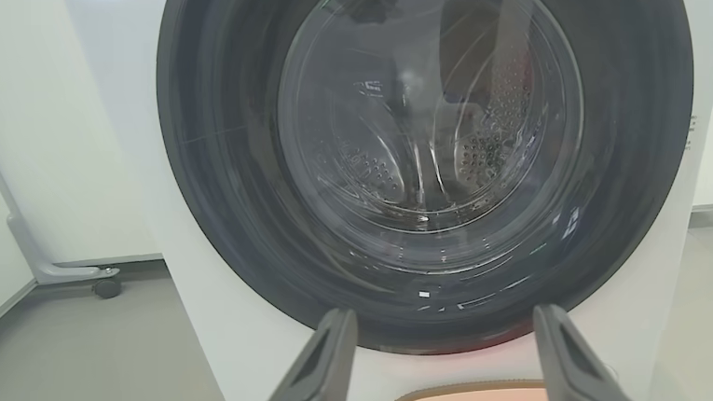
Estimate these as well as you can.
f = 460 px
Input: which one is more distant the surface at (31, 73) or the surface at (523, 73)
Output: surface at (31, 73)
Input: please estimate depth for the surface at (607, 226)
In cm, please. Just the number.
Output: 41.3
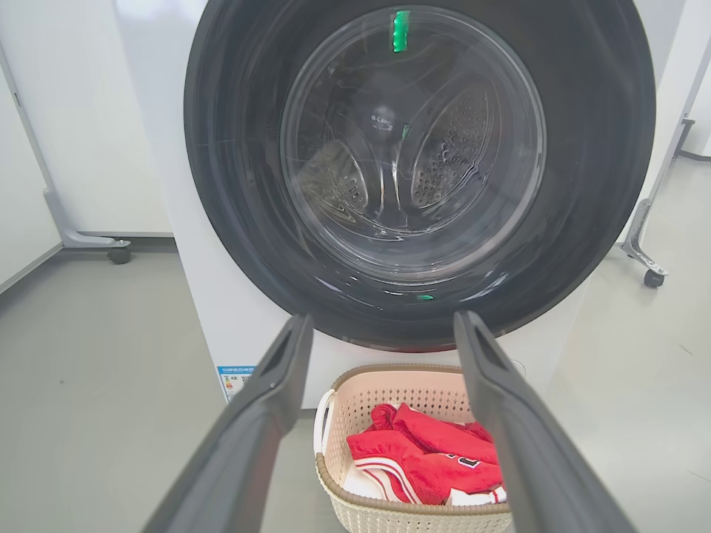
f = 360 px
Input: which one is more distant the surface at (481, 383) or the surface at (91, 342)
Output: surface at (91, 342)
Input: please estimate depth for the surface at (354, 146)
In cm, please. Just the number.
Output: 43.5
